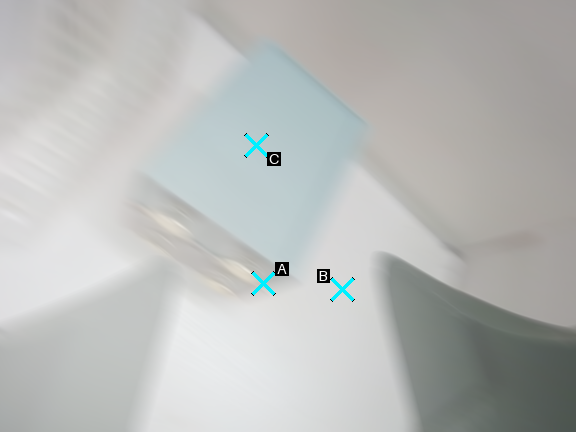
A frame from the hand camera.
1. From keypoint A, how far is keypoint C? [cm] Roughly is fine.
14cm
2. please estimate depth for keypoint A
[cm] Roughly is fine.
36cm
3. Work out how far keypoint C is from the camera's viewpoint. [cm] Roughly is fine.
35cm
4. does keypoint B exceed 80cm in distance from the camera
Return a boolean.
false
